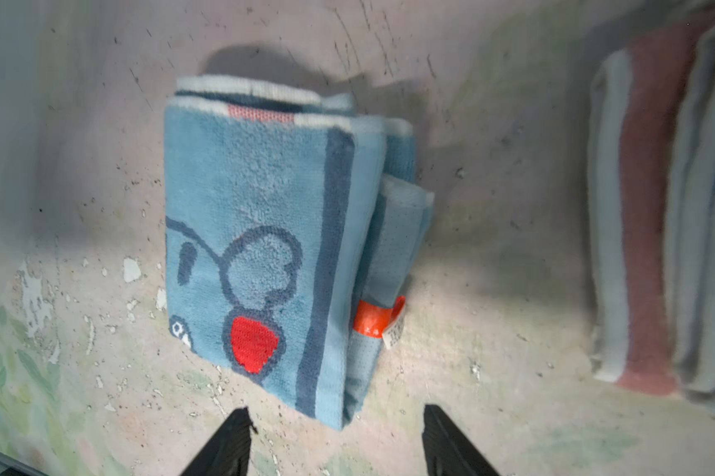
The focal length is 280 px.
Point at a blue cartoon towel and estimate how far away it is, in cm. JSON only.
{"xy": [277, 165], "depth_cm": 12.7}
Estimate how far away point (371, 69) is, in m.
0.13
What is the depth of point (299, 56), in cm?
14.3
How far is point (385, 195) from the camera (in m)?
0.12
